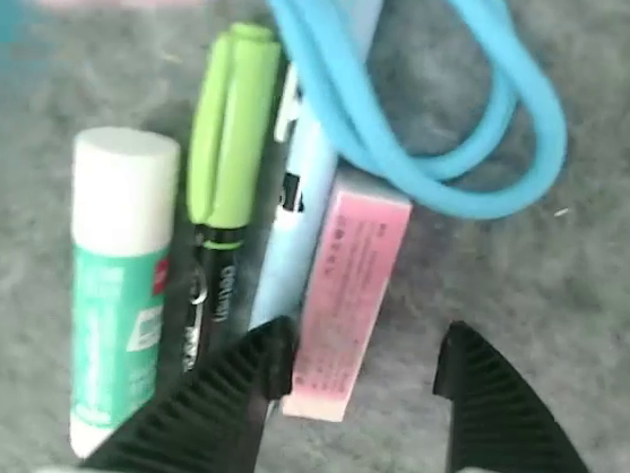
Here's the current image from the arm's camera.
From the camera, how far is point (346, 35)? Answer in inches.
4.2 in.

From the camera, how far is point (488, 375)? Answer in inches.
4.1 in.

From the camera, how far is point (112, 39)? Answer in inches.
4.6 in.

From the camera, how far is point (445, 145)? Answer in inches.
4.9 in.

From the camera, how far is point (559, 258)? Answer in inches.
5.2 in.

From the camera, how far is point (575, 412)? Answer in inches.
6.2 in.

